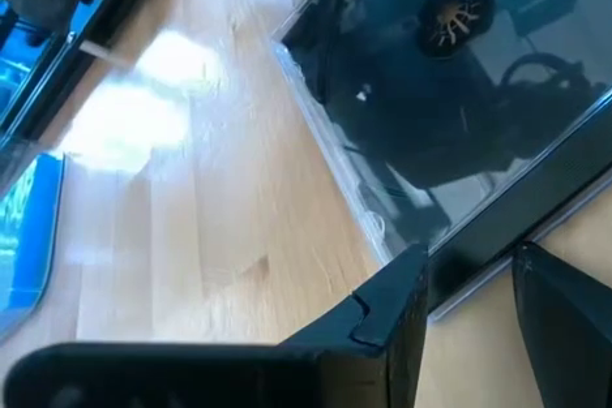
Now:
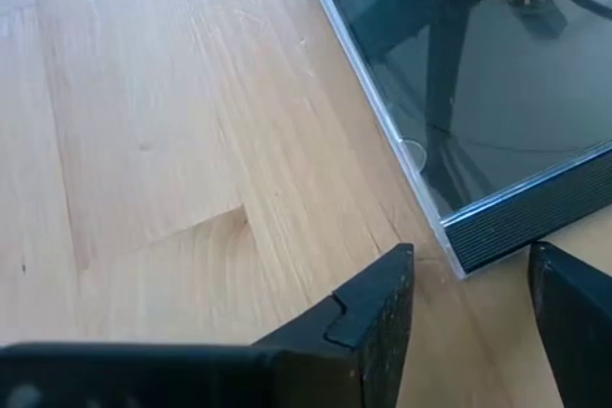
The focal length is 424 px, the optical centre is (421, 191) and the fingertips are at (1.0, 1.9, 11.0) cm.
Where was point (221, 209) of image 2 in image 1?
[256, 257]
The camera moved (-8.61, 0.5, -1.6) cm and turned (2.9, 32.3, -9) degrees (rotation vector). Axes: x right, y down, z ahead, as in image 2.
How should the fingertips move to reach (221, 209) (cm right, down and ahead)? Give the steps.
Match in image 1: (256, 257)
Lens distortion: small
Without the rotation = (256, 257) rotated by (-2.9, -32.3, 9) degrees = (-177, 256)
Disparity in x = -177 − 221 = -398 px
Pixels from centre = -177 − 421 = -598 px
Depth = (focal length × move right − pixels from centre × move ahead) ÷ disparity = (424 × (-8.61) − (-598) × (-1.6)) ÷ (-398) = (-3650.64 − 956.8) ÷ (-398) = -4607.44 ÷ (-398) = 11.6 cm
Right of the camera = (x − centre x) × depth ÷ focal length = (221 − 421) × 11.6 ÷ 424 = -5.5 cm
Down from the camera = (y − centre y) × depth ÷ focal length = (209 − 191) × 11.6 ÷ 424 = 0.5 cm
From the fingertips = (right, down, depth) − fingertips = (-5.5, 0.5, 11.6) − (1.0, 1.9, 11.0) = (-6.5, -1.4, 0.6) cm
Between the fingers? no
